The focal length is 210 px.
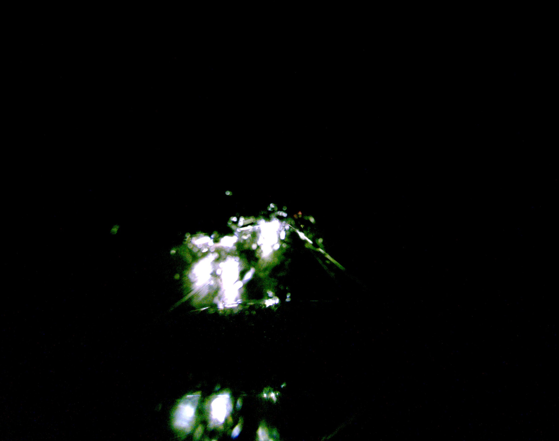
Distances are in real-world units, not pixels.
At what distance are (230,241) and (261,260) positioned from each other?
3491 mm

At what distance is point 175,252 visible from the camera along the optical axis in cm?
1082

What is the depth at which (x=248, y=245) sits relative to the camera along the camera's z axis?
12505 mm

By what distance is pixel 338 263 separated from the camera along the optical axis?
22.9 feet

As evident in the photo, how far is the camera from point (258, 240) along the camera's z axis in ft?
53.1

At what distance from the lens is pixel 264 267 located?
6.92m

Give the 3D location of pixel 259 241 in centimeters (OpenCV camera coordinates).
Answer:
(-181, 163, 1569)

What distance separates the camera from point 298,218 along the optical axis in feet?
147

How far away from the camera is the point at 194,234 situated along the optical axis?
14.1 m

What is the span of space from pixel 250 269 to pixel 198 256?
3.80m

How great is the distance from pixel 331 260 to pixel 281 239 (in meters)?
9.70

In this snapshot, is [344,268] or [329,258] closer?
[344,268]

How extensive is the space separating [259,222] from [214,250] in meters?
40.9

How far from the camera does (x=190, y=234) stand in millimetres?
13755

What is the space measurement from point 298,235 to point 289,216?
2374cm

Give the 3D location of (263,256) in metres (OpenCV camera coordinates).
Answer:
(-0.87, 1.57, 8.87)

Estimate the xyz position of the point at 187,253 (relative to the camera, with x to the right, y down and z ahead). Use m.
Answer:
(-4.89, 1.71, 10.65)

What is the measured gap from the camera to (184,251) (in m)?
11.2

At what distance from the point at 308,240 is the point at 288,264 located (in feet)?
27.9
